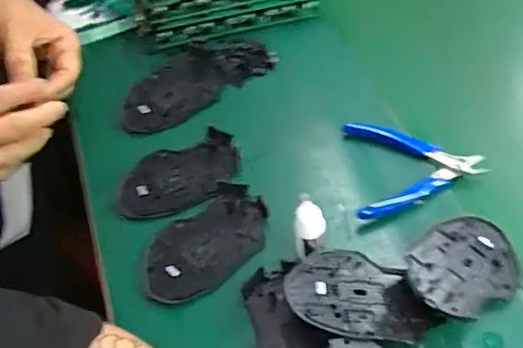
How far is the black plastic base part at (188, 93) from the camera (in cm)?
57.8
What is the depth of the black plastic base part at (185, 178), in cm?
49.6
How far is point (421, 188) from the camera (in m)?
0.475
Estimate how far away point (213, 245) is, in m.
0.452
